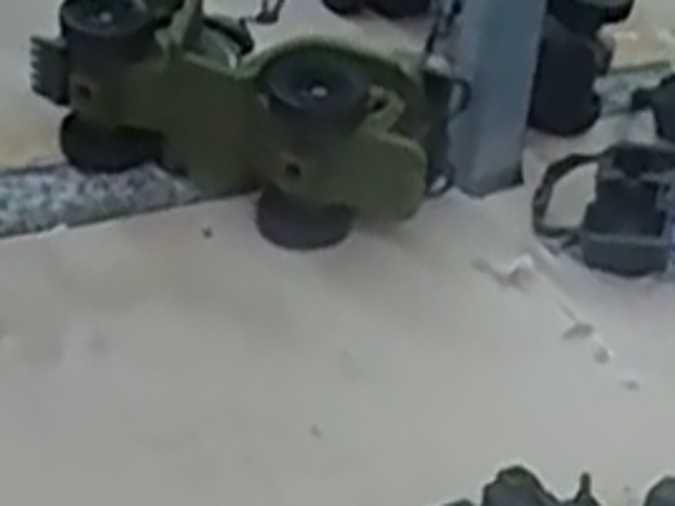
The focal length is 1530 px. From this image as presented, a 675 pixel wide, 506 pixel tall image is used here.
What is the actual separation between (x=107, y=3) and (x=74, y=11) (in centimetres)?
1.8

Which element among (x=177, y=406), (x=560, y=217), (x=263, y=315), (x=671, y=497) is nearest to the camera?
(x=671, y=497)

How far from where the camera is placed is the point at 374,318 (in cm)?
67.8

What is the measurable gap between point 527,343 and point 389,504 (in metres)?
0.128

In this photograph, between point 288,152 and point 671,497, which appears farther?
point 288,152

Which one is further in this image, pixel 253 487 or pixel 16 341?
pixel 16 341

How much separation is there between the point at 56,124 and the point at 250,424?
9.51 inches

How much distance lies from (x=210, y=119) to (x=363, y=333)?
14.8cm

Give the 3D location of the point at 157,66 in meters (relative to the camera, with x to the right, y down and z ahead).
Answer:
(-0.086, -0.089, 0.734)

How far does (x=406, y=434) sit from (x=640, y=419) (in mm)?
96

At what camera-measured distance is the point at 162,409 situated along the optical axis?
596mm

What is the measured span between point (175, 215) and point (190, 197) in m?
0.021

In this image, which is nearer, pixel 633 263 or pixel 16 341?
pixel 16 341

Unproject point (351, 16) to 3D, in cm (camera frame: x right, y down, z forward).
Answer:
(0.8, -14.2, 92.5)

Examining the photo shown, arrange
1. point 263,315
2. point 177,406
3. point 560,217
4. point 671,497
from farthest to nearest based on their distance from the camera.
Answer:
point 560,217 → point 263,315 → point 177,406 → point 671,497

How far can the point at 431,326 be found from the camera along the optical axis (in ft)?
2.206

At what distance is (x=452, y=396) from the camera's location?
62.7 centimetres

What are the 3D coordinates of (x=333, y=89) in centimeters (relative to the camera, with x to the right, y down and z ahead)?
(-0.2, -7.4, 69.0)

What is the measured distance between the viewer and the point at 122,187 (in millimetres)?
749

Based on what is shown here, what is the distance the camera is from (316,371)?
634mm

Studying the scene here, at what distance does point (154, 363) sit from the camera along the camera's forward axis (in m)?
0.624

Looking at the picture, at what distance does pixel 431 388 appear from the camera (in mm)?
632

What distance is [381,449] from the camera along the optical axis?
596 mm
